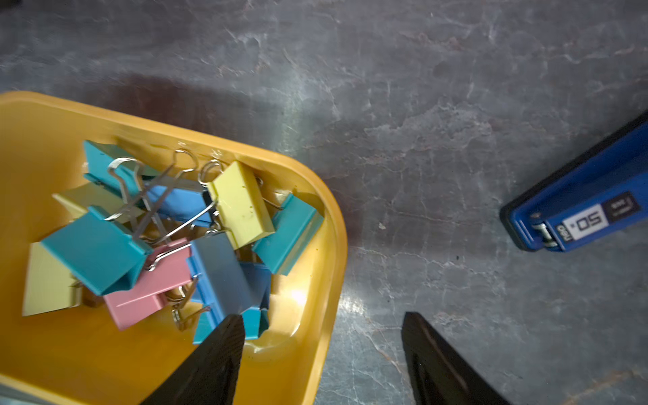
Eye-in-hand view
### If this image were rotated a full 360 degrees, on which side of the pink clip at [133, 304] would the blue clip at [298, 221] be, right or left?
Right

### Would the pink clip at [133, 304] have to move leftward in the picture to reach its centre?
No

